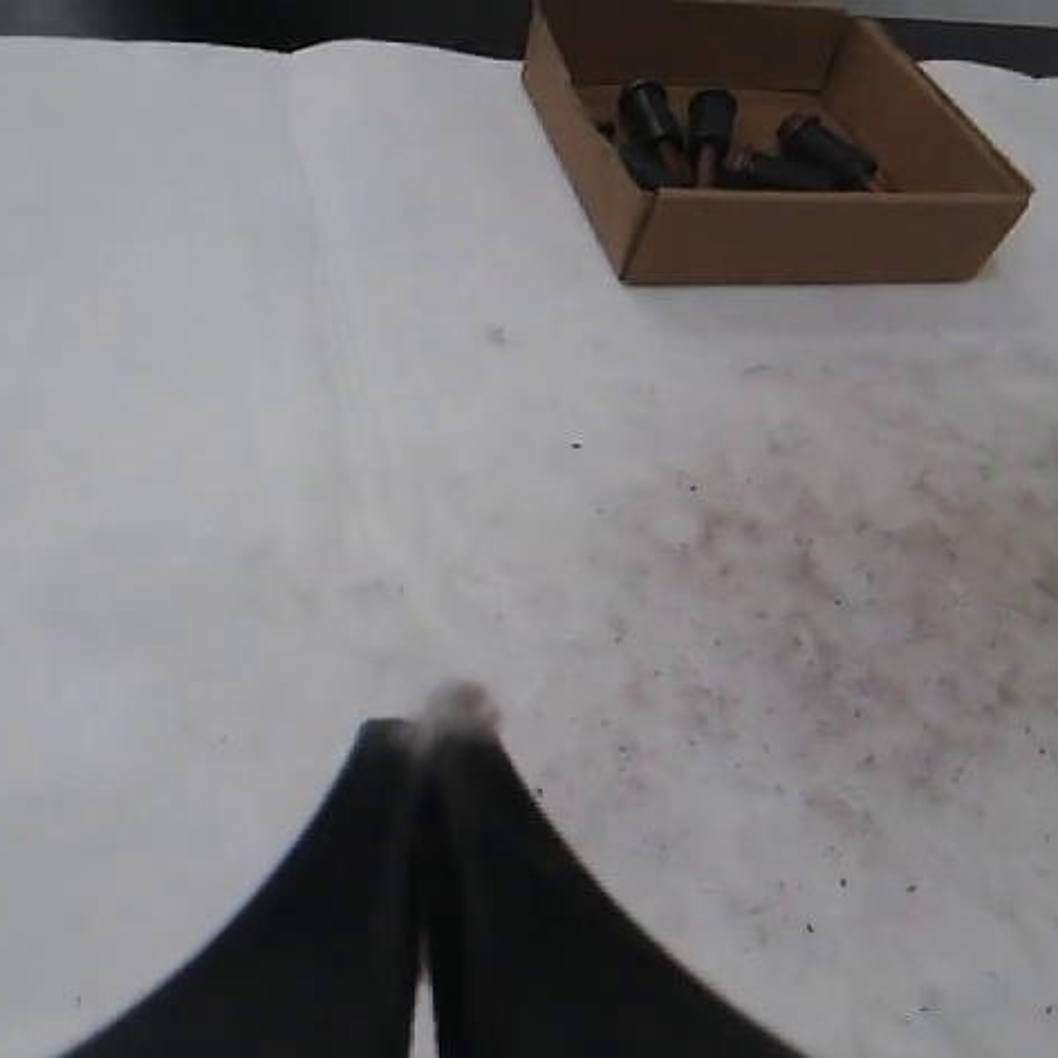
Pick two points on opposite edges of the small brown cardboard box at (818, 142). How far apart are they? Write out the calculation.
Actual size ≈ 17.3 cm
Endpoints: (552, 142), (989, 142)
Apparent size = 989 - 552 = 437 px
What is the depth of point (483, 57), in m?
0.511
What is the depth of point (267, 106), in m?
0.456
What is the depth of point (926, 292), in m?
0.436
